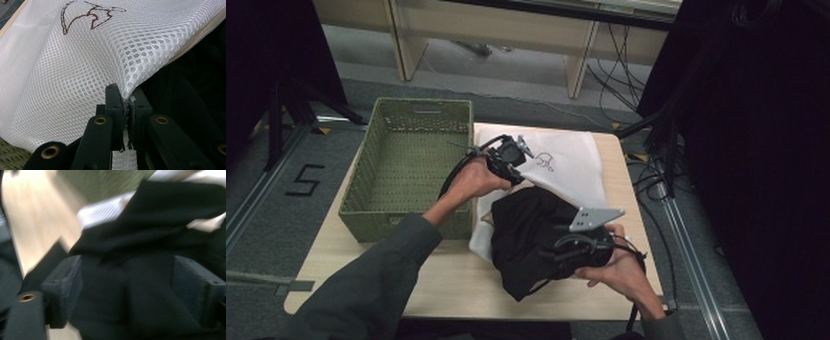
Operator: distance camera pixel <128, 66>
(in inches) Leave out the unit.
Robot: 3.9
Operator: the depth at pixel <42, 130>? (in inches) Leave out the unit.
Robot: 8.0
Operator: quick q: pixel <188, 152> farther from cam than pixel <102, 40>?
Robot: No.
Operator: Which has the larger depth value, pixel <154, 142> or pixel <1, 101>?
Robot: pixel <1, 101>
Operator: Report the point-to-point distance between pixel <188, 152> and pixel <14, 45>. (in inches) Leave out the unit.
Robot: 14.8
